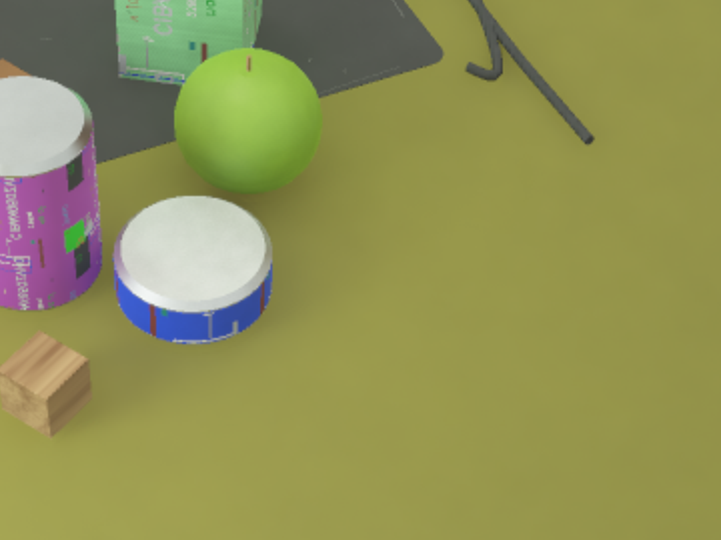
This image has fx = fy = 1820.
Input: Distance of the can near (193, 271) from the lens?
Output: 96.3 cm.
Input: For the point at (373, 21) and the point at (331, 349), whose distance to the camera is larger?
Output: The point at (373, 21).
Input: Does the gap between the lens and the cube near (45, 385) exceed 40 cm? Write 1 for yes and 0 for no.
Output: 1
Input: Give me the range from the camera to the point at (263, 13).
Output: 116.2 cm.
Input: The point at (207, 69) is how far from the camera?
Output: 101.6 cm.
